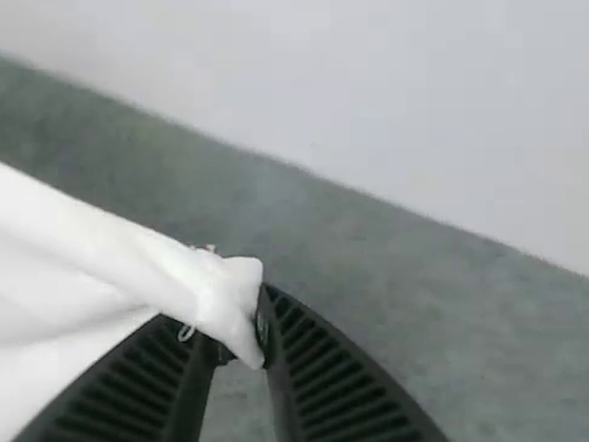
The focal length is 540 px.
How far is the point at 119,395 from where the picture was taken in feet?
0.303

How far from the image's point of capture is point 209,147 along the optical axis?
1.455 ft

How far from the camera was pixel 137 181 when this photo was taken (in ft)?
1.331

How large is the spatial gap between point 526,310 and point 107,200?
0.359m

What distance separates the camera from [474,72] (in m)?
0.367

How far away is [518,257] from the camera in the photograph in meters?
0.508

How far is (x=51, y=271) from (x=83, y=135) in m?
0.303

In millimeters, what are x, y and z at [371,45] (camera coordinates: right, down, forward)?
(51, -117, 363)

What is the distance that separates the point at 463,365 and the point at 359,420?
0.371 meters

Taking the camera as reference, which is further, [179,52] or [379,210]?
[379,210]

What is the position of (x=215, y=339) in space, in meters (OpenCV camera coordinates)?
(-0.017, 0.026, 0.120)

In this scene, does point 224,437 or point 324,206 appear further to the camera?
point 324,206

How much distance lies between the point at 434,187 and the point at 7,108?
1.123 ft

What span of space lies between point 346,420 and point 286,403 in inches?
0.44

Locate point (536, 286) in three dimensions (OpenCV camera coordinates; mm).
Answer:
(217, 59, 499)

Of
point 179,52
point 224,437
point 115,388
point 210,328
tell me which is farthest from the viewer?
point 179,52

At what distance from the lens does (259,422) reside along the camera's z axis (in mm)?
356

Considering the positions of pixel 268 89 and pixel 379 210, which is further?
pixel 379 210

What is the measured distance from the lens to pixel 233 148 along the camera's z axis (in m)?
0.452

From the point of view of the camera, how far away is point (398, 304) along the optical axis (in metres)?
0.437

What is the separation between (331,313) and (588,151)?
0.225 meters

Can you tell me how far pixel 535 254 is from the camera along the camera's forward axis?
1.701 ft

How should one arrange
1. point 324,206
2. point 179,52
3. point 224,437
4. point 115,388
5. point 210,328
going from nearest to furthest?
point 115,388, point 210,328, point 224,437, point 179,52, point 324,206
